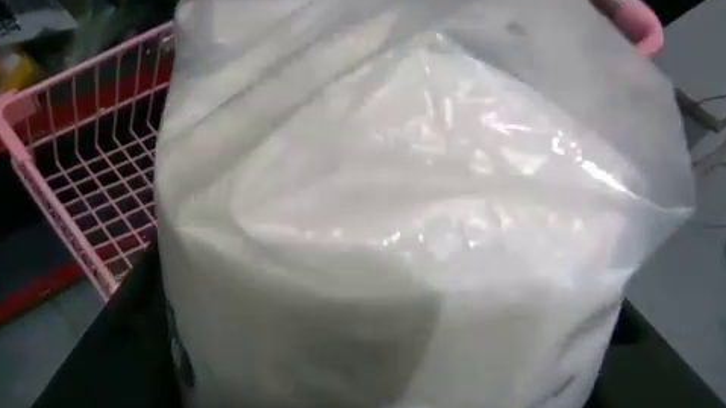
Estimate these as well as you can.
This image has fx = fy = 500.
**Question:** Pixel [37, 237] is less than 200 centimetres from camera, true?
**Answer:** Yes.

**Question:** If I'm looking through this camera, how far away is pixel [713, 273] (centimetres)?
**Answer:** 168.4

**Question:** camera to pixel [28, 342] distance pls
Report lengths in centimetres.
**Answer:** 93.8

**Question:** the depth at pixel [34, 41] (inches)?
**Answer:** 26.4

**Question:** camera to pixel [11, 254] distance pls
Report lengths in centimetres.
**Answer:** 94.9

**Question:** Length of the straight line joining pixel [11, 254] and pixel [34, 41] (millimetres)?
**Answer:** 504

